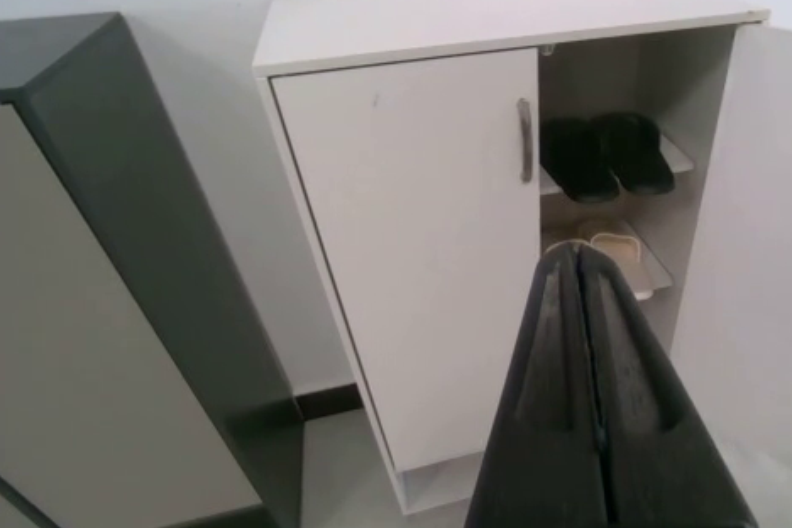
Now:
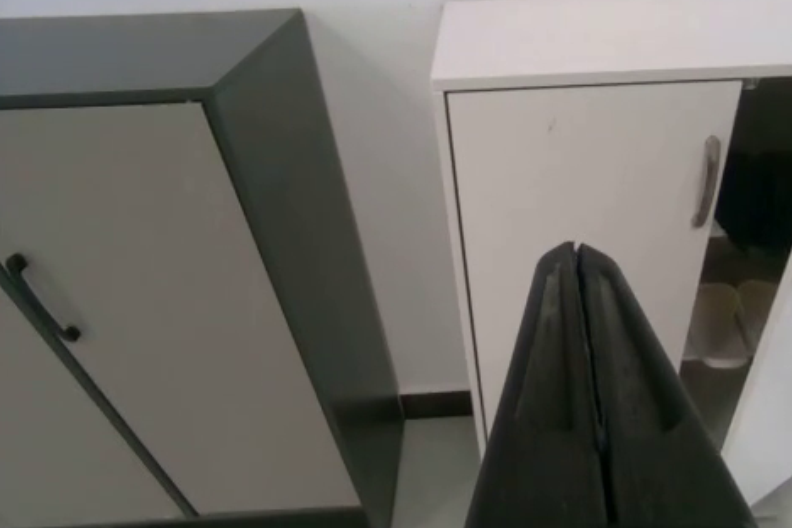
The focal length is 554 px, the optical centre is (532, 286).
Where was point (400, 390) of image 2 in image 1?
[293, 391]
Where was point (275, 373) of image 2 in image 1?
[144, 376]
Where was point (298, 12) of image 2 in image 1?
[117, 15]
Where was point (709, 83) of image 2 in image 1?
[509, 52]
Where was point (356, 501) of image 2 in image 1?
[256, 500]
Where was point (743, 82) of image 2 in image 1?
[538, 49]
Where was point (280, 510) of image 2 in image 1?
[175, 523]
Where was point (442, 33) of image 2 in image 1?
[266, 26]
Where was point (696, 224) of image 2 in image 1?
[525, 179]
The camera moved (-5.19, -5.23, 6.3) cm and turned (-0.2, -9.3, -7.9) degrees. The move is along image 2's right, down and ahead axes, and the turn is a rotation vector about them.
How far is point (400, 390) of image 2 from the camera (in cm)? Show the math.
Same point in image 1: (293, 391)
Lens distortion: small
With the camera's turn undone = (293, 391) rotated by (0.2, 9.3, 7.9) degrees = (382, 357)
Shift in y = 357 − 390 = -33 px
Pixels from centre = 357 − 286 = 71 px
Depth = (focal length × move down − pixels from centre × move ahead) / shift = (554 × (-5.23) − 71 × 6.3) / (-33) = (-2897.42 − 447.3) / (-33) = -3344.72 / (-33) = 101.4 cm
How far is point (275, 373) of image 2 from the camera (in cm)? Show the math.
Same point in image 1: (144, 376)
Lens distortion: small
With the camera's turn undone = (144, 376) rotated by (0.2, 9.3, 7.9) degrees = (258, 322)
Shift in y = 322 − 373 = -51 px
Pixels from centre = 322 − 286 = 36 px
Depth = (focal length × move down − pixels from centre × move ahead) / shift = (554 × (-5.23) − 36 × 6.3) / (-51) = (-2897.42 − 226.8) / (-51) = -3124.22 / (-51) = 61.3 cm
